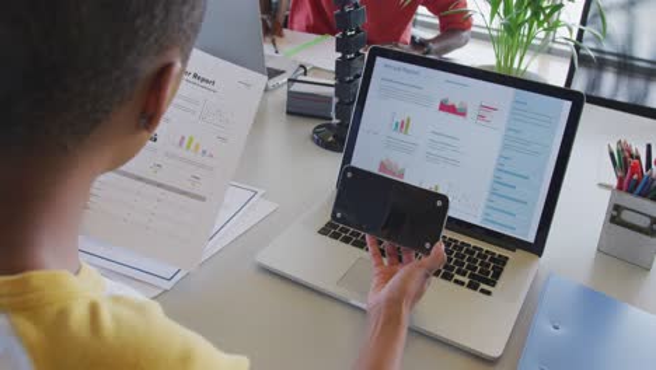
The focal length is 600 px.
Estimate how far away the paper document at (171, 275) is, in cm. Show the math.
Opposite edges: (84, 258), (263, 191)
Physical size ≈ 27.1 cm
Size in the image = √((263 − 84)² + (258 − 191)²) = 191 px
Depth = focal length × physical size ÷ size in the image = 600 × 27.1 ÷ 191 = 85.1 cm
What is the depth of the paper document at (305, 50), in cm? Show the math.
Opposite edges: (264, 43), (335, 60)
Physical size ≈ 21.9 cm
Size in the image = √((335 − 264)² + (60 − 43)²) = 73 px
Depth = focal length × physical size ÷ size in the image = 600 × 21.9 ÷ 73 = 180.0 cm
